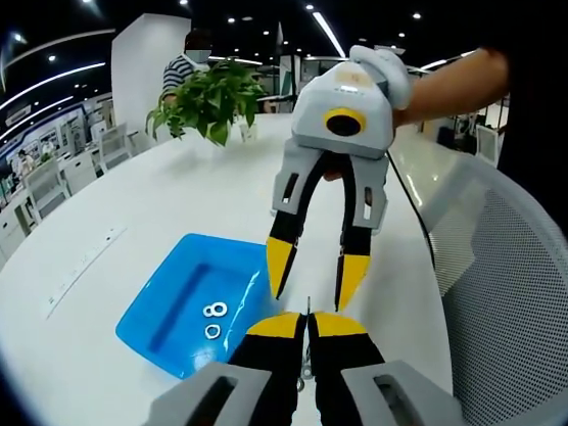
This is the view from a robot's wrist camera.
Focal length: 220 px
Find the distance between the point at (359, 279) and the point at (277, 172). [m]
0.449

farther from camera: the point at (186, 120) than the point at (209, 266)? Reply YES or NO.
YES

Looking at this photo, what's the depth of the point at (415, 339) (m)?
0.171

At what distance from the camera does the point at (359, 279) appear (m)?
0.152

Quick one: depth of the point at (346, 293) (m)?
0.151

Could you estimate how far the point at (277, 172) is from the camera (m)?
0.565

